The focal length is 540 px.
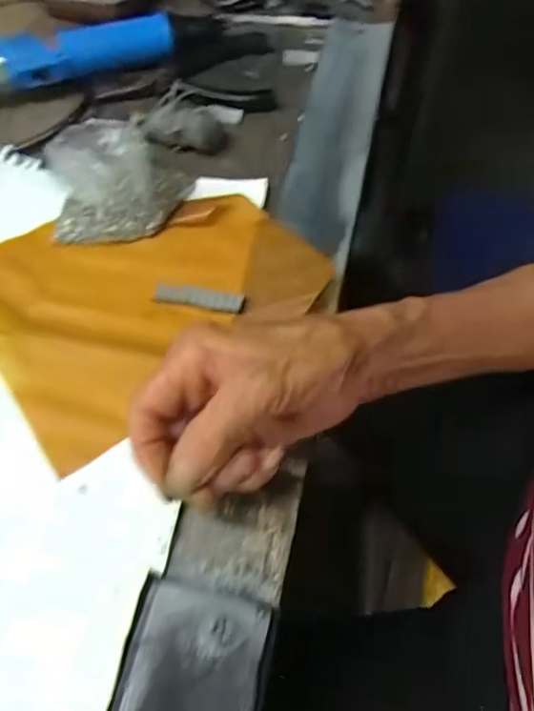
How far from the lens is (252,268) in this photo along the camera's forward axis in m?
0.35

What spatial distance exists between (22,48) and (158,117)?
14.3 centimetres

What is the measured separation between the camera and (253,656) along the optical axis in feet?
0.76

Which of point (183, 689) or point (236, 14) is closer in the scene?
point (183, 689)

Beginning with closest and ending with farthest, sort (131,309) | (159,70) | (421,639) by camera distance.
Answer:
(131,309)
(421,639)
(159,70)

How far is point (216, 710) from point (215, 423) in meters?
0.12

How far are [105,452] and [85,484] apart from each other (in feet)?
0.06

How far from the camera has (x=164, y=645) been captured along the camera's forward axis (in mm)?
236

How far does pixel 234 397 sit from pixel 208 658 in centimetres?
11.2

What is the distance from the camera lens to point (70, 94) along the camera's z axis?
462mm

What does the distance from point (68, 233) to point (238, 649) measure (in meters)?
0.28

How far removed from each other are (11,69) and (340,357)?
1.278 ft

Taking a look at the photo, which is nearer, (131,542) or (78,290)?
(131,542)

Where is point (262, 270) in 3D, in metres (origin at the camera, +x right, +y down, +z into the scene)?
(-0.003, -0.054, 0.345)

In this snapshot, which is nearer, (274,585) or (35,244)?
(274,585)

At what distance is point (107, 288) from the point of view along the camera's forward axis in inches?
13.84

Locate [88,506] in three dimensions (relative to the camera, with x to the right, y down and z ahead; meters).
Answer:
(-0.090, 0.076, 0.273)

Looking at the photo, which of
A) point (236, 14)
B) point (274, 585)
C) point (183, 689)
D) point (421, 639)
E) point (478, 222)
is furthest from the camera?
point (478, 222)

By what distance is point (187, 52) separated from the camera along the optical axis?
47.9 cm

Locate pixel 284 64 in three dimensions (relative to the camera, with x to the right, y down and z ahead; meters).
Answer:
(0.015, -0.250, 0.466)

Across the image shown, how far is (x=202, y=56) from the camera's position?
0.48 meters

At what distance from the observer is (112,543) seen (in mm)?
263

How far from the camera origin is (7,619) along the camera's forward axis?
0.25 meters
